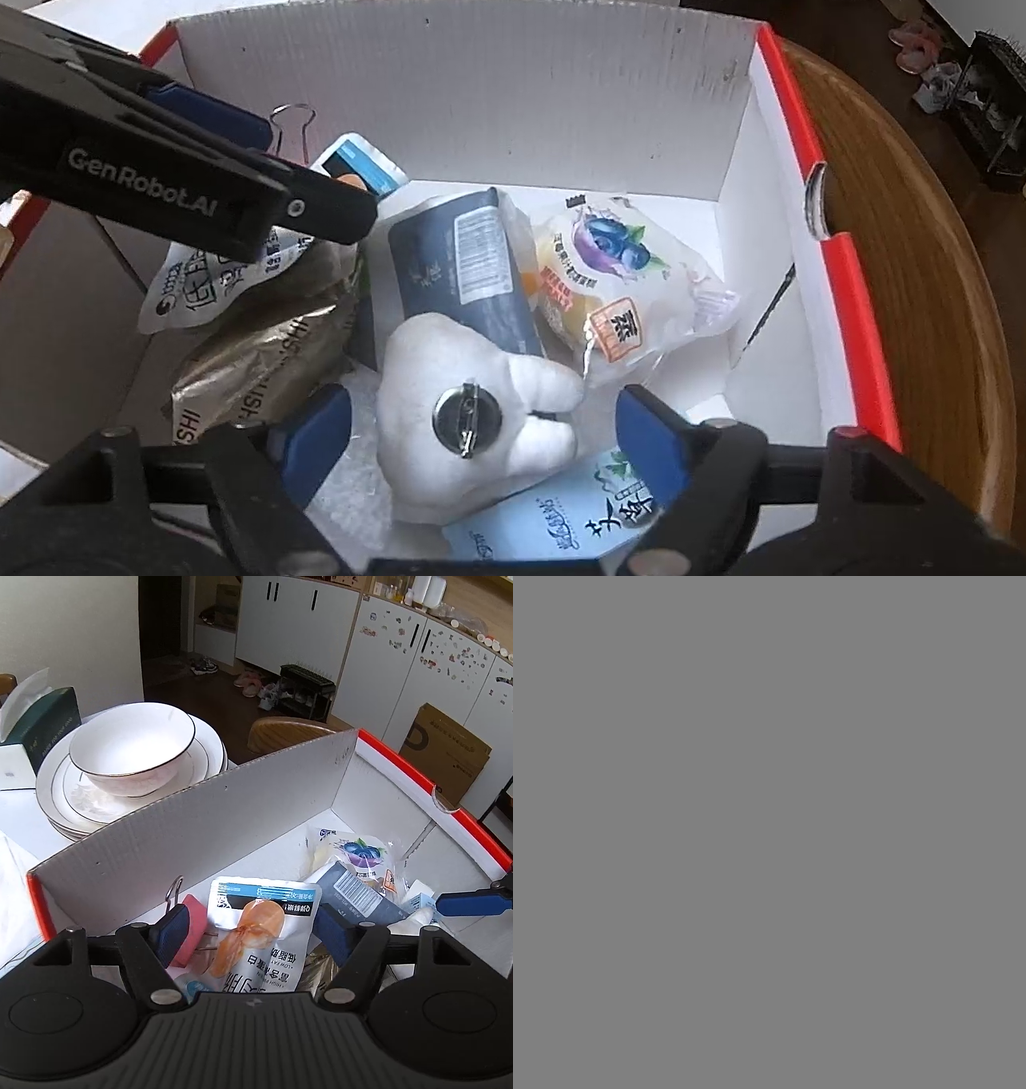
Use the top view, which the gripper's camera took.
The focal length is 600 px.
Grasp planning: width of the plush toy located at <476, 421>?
It measures about 56mm.
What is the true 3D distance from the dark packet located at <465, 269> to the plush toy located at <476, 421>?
Around 59mm.
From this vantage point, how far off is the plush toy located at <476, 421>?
That's 153mm.
